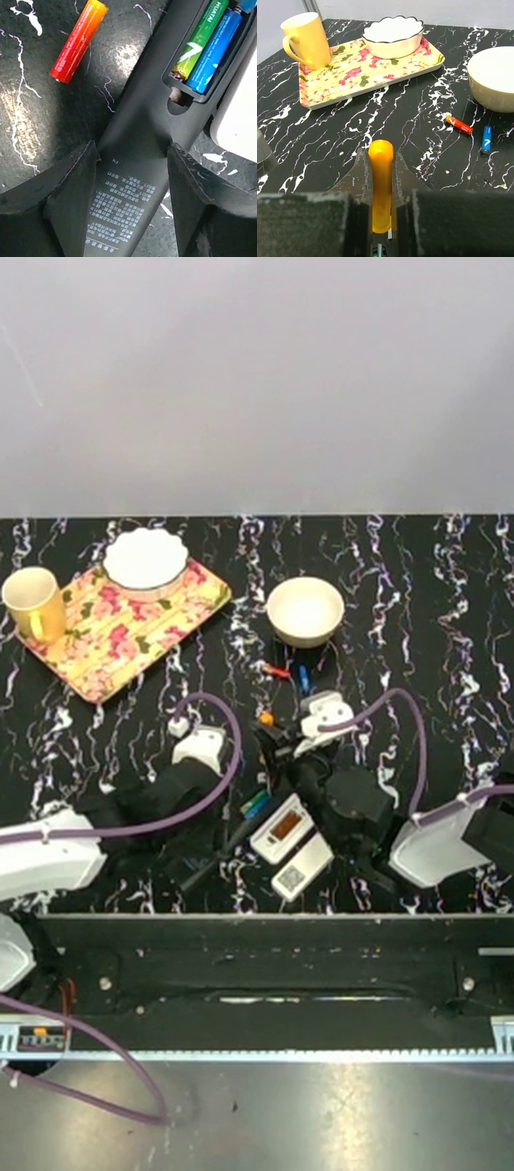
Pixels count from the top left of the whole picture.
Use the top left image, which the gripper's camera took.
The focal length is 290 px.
Input: is it lined up with the blue battery at column 214, row 53 within 0.03 metres or not
Output: no
Input: Give the horizontal offset in the image from the fingertips to the red-orange battery at column 79, row 39. Reply in plain English.
Output: Estimate: 0.025 metres to the left.
Input: Moving forward 0.02 metres along where it's aimed, does the hand stay short of the blue battery at column 214, row 53?
Output: yes
Input: How far should the hand move laterally to line up with the black remote at column 141, row 154? Reply in plain English.
Output: 0.005 metres to the right to line up with the black remote at column 141, row 154.
Input: How far must I push the gripper forward so the fingertips line up with the red-orange battery at column 79, row 39? Reply in plain English.
Output: About 0.036 metres along the axis.
Input: Along the line the hand is pointing, how far ahead of the fingertips does the green battery at column 199, row 38 lie? Reply in plain English.
Output: The green battery at column 199, row 38: 0.037 metres.
